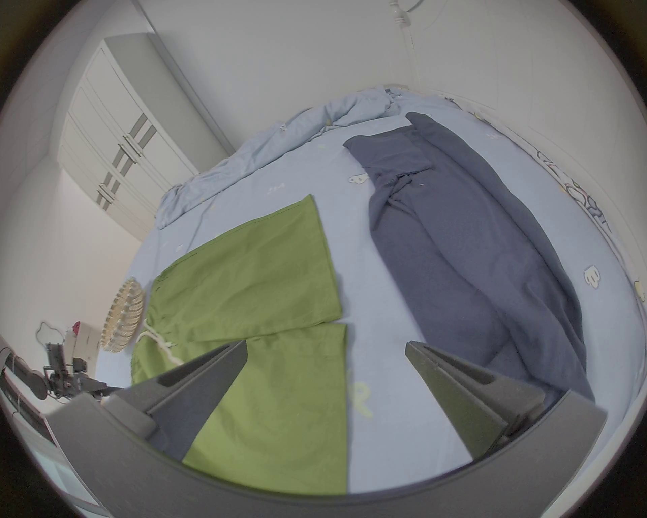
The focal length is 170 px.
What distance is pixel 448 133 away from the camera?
0.857 ft

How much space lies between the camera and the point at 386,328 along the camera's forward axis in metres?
0.167

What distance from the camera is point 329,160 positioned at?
0.413 m

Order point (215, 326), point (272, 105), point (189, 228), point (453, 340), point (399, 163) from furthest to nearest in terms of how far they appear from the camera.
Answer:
point (272, 105) > point (189, 228) > point (399, 163) > point (215, 326) > point (453, 340)

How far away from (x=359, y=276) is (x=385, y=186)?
16.2cm

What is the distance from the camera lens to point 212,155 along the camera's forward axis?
3.904 feet

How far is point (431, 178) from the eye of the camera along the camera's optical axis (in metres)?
0.243

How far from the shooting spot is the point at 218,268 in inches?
11.69

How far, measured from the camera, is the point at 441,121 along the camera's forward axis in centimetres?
37.0

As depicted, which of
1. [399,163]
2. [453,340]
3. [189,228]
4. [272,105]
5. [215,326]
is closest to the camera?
[453,340]

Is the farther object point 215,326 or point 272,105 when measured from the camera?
point 272,105

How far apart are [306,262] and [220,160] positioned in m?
1.620

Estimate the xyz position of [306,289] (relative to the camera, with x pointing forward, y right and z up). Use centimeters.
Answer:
(21.1, -2.0, -3.7)

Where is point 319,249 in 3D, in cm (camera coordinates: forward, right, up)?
(25.2, -0.4, 1.5)

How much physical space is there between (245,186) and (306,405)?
601mm

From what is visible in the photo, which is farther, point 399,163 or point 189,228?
point 189,228

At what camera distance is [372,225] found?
24.1 centimetres

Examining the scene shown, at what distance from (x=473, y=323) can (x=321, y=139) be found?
0.641 m

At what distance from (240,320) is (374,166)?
339 millimetres

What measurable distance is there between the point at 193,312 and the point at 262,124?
1616mm

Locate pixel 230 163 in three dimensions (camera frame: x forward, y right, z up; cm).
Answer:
(62.9, -38.9, 40.6)

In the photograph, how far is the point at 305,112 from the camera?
58.5 centimetres

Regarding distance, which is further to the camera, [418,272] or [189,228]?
[189,228]
